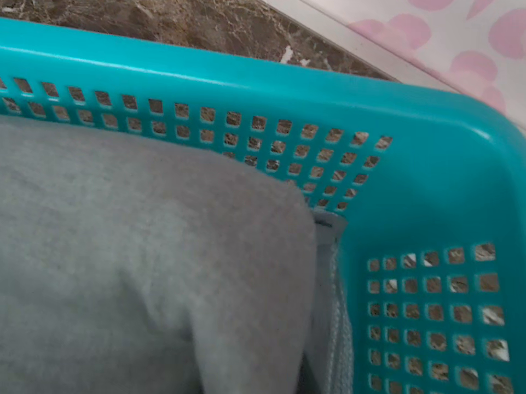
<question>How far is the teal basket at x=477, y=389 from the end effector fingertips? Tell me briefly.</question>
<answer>3.9 inches.</answer>
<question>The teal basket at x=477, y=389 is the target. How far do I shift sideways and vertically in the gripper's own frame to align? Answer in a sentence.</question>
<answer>The gripper should go 3.3 inches to the right and 1.8 inches down.</answer>
